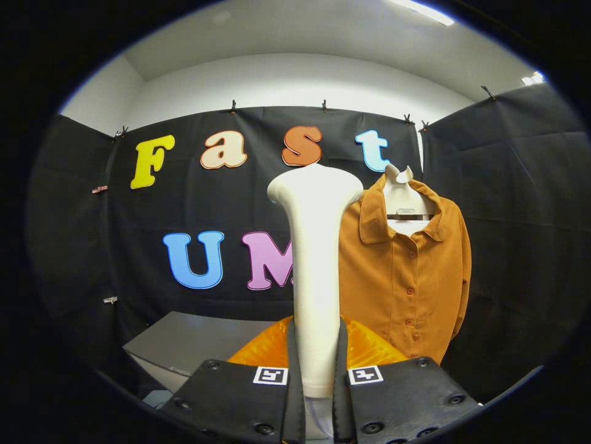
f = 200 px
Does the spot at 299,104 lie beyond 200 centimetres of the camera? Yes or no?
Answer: No
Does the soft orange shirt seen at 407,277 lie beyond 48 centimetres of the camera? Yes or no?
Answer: No
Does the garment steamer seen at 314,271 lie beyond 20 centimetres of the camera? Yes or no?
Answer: No
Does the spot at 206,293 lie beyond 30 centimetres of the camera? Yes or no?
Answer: Yes
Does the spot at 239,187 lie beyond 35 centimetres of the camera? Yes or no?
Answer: Yes
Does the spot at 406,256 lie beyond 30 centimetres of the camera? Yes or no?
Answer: Yes
